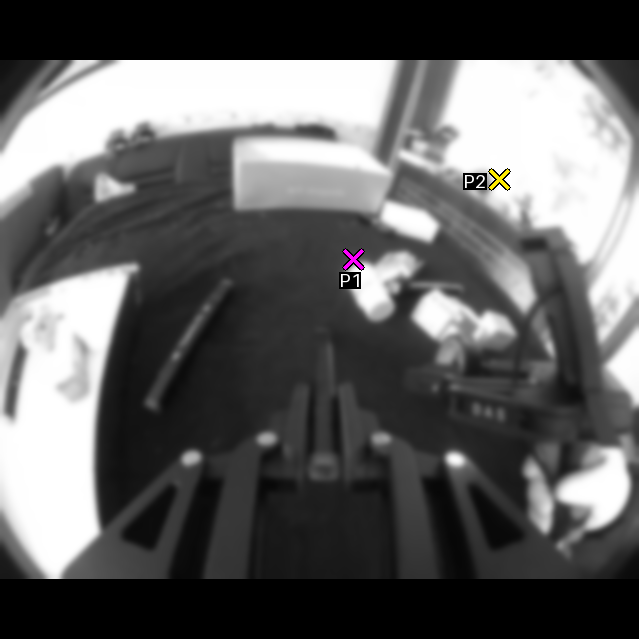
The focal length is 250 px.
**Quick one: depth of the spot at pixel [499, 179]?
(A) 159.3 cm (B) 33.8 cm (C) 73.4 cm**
(C) 73.4 cm

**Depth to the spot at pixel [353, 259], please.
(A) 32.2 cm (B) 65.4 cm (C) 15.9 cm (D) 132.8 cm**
(A) 32.2 cm

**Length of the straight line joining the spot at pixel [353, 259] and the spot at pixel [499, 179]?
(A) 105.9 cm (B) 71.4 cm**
(A) 105.9 cm

